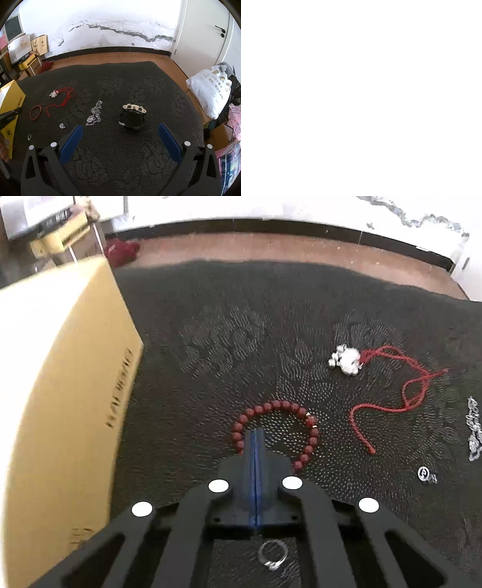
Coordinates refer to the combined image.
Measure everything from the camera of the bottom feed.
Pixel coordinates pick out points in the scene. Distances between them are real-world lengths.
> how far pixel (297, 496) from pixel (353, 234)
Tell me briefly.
I get 159.2cm.
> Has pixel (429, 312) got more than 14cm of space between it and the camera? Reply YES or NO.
YES
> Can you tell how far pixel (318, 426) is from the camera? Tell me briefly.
Estimated at 19.0cm.
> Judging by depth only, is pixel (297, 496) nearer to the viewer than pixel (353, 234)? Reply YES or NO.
YES
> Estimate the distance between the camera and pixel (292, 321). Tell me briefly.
Depth: 24.9cm.
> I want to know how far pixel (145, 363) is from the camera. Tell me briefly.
Maybe 22.6cm.
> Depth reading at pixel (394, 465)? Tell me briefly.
Looks like 16.9cm.
